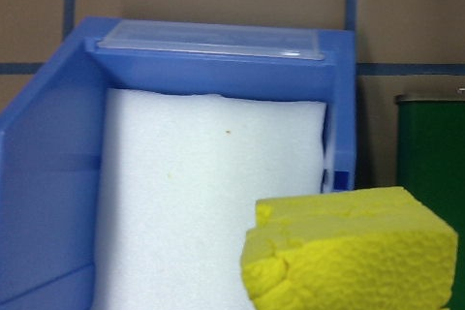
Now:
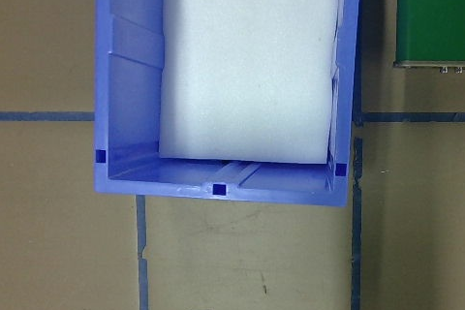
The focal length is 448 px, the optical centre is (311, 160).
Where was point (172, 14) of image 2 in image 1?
[107, 236]
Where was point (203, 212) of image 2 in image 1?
out of view
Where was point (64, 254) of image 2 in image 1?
out of view
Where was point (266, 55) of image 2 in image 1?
[227, 290]
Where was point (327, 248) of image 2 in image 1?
out of view
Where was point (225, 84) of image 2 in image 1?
out of view
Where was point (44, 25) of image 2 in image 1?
out of view
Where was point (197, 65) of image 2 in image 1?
[135, 301]
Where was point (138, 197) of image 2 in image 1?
out of view
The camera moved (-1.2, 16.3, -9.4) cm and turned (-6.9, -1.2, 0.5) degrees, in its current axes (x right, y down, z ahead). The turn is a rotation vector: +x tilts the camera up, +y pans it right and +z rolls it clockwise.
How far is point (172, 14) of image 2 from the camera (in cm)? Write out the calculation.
In image 1: (107, 236)
Lens distortion: small
With the camera's turn undone = (107, 236) rotated by (6.9, 1.2, -0.5) degrees = (121, 183)
Disparity in y = 183 - 14 = 169 px
Pixels from centre = 183 - 160 = 23 px
Depth = (focal length * move down - pixels from centre * move ahead) / disparity = (448 * 16.3 - 23 * (-9.4)) / 169 = (7302.4 - (-216.2)) / 169 = 7518.6 / 169 = 44.5 cm
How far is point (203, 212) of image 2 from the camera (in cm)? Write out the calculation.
In image 1: out of view, so can't triangulate
Depth: about 50.4 cm
